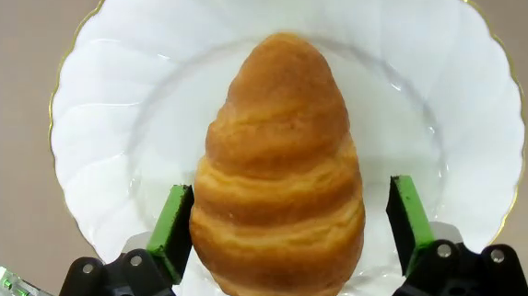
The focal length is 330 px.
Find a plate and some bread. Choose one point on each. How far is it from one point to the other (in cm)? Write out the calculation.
Plate: at (427, 83), depth ≈ 10.2 cm
Bread: at (277, 216), depth ≈ 9.2 cm
Gap in the image plane ≈ 6.3 cm
Depth gap = 10.2 − 9.2 = 1.0 cm
Straight-line distance = √(gap in the image plane² + depth gap²) = √(6.3² + 1.0²) = 6.4 cm
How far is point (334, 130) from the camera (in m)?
0.094
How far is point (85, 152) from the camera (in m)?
0.119
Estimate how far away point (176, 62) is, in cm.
10.4
